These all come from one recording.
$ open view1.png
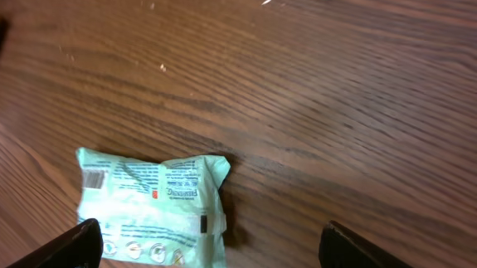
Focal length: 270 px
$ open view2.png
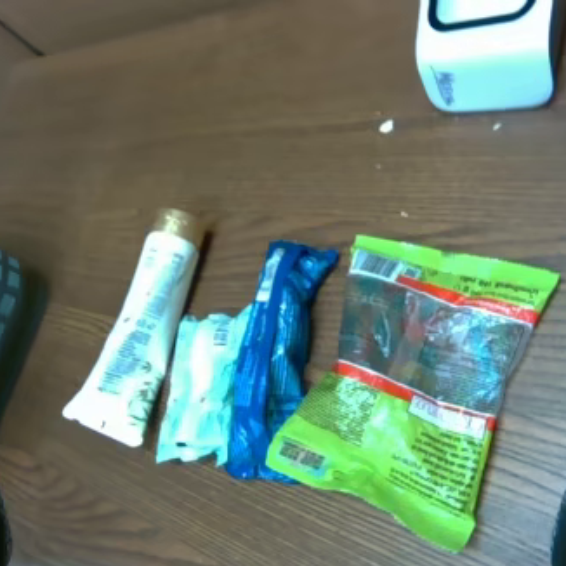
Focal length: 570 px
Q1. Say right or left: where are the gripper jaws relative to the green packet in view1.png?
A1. right

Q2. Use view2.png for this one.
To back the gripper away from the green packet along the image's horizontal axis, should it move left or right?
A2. left

